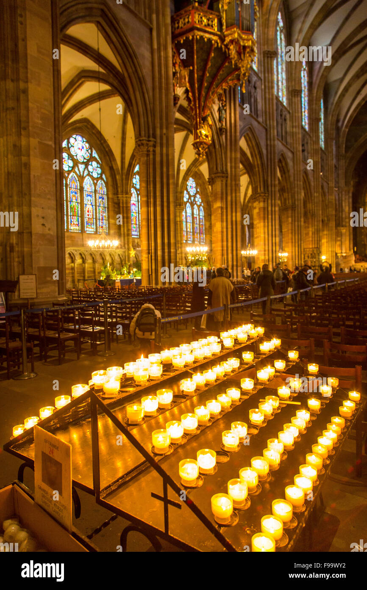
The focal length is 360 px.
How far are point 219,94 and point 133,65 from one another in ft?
11.4

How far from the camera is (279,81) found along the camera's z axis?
2700 cm

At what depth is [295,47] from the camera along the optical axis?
87.1 feet

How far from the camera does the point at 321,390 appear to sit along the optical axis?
2918 millimetres

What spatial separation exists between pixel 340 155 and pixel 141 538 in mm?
47371

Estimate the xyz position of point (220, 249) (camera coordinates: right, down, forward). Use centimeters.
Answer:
(202, -246, 1948)

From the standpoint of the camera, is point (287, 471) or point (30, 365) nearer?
point (287, 471)

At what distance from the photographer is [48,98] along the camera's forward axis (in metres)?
8.68

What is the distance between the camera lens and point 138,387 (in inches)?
88.2

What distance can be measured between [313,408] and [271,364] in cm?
121

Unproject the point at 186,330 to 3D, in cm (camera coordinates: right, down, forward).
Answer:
(7, 94, 938)

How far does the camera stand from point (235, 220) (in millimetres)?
19656

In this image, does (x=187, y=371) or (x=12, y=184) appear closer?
(x=187, y=371)

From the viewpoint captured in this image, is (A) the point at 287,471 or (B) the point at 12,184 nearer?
(A) the point at 287,471

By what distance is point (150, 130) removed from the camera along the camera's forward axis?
14.4 m

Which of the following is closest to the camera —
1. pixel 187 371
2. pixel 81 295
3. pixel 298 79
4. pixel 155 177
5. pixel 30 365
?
pixel 187 371

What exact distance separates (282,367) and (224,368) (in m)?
0.66

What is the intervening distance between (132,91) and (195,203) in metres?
20.2

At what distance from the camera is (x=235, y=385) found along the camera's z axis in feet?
12.1

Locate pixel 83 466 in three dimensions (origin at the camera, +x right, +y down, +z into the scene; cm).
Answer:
(-49, 84, 176)

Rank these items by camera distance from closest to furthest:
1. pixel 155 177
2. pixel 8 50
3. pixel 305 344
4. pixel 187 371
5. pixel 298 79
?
pixel 187 371
pixel 305 344
pixel 8 50
pixel 155 177
pixel 298 79

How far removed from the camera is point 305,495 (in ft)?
5.63

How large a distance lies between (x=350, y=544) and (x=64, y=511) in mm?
1721
